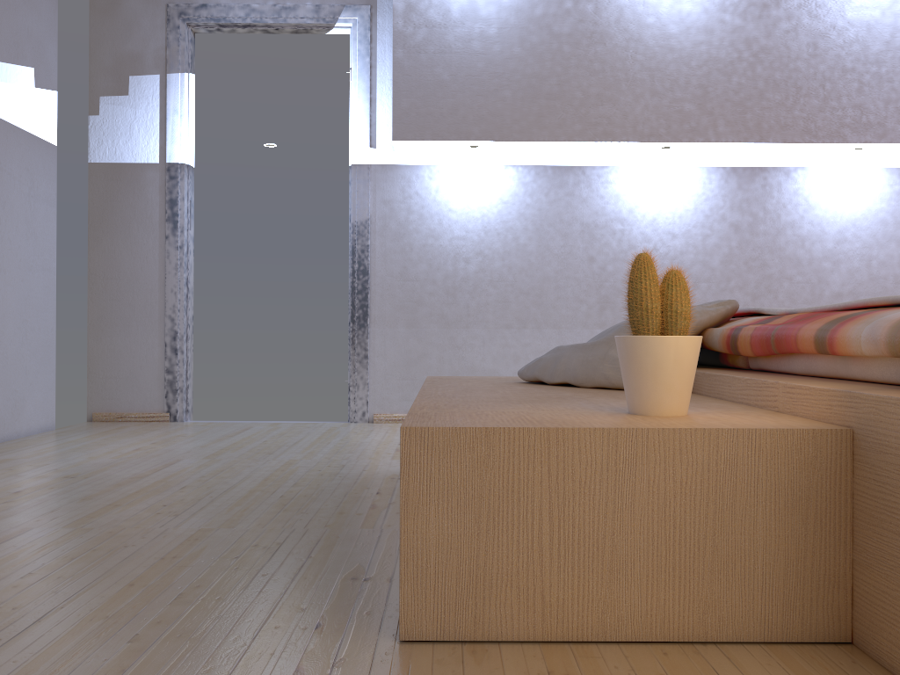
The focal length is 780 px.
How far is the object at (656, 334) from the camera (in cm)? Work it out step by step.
Opposite edges: (673, 266), (644, 415)
Physical size ≈ 25.6 cm
Apparent size = √((673 − 644)² + (415 − 266)²) = 152 px
Depth = focal length × physical size ÷ apparent size = 780 × 25.6 ÷ 152 = 131.4 cm
